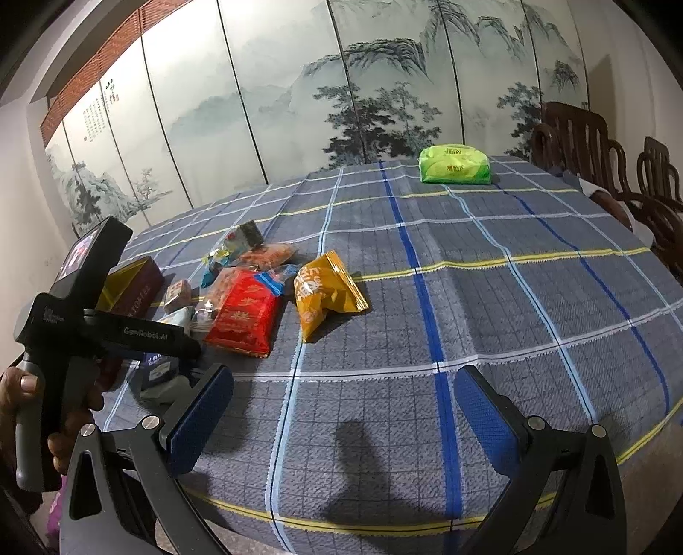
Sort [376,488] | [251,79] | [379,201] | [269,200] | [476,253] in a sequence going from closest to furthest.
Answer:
[376,488] < [476,253] < [379,201] < [269,200] < [251,79]

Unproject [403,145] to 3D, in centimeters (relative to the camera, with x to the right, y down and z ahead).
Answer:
(27.8, -66.0, 105.8)

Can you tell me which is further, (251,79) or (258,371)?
(251,79)

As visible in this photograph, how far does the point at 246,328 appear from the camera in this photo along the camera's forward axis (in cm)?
21.8

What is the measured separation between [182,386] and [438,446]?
20.3 cm

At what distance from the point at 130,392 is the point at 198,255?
28.5cm

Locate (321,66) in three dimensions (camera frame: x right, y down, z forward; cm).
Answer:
(-9.3, -95.8, 82.3)

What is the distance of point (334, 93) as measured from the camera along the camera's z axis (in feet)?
2.978

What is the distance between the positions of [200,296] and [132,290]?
12.0 cm

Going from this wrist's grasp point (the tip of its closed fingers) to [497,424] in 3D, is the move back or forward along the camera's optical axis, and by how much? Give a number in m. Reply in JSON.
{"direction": "back", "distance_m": 0.063}

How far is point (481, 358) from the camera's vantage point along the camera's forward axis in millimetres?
163

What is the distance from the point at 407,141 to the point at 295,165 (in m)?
0.542

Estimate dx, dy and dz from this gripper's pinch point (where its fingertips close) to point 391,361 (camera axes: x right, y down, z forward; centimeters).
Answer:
(3.4, 1.6, 5.3)

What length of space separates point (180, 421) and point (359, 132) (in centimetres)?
121.9

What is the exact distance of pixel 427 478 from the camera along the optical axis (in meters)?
0.112

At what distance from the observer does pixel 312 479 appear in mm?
125

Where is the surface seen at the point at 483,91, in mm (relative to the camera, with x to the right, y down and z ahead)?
(669, -943, 846)

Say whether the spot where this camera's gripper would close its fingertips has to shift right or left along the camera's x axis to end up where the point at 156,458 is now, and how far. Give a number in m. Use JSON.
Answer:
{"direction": "left", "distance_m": 0.051}

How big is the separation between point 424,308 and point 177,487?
0.685 ft

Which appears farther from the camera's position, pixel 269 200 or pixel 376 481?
pixel 269 200

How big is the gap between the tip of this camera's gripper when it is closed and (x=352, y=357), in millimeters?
66

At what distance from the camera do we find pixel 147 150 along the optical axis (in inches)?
42.12

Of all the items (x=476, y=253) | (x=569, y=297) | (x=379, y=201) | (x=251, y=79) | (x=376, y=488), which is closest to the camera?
(x=376, y=488)

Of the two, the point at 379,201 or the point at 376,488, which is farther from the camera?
the point at 379,201

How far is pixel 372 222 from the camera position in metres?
0.361

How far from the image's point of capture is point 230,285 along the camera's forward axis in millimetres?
277

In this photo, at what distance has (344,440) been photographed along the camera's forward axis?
0.468ft
